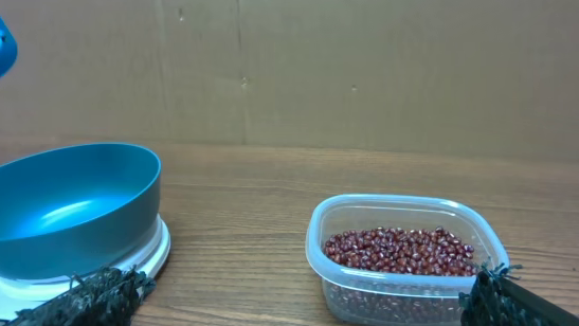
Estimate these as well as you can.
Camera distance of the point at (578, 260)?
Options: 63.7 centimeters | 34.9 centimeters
34.9 centimeters
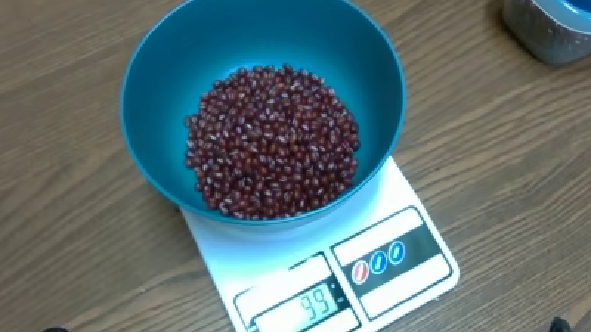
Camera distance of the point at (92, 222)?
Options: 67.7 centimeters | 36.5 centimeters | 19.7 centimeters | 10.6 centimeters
36.5 centimeters
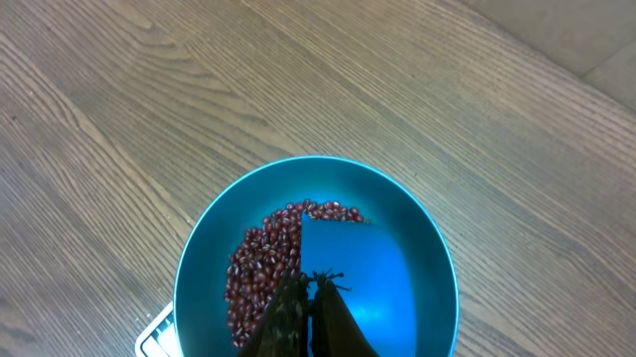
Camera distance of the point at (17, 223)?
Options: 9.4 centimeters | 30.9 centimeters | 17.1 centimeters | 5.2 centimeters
30.9 centimeters
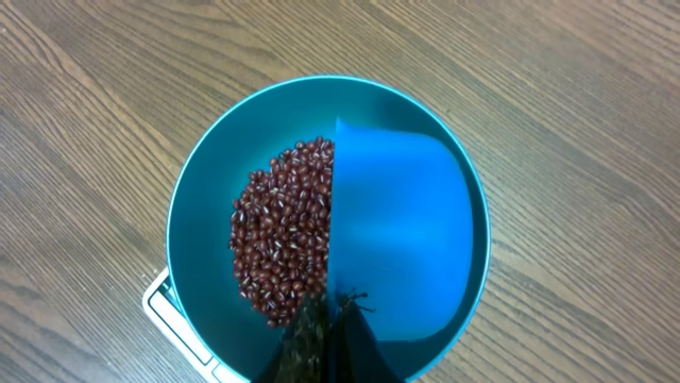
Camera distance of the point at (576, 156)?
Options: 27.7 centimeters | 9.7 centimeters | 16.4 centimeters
27.7 centimeters
